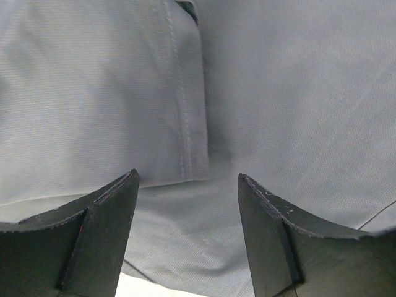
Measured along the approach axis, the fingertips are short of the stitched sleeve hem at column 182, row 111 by 0.04 meters.
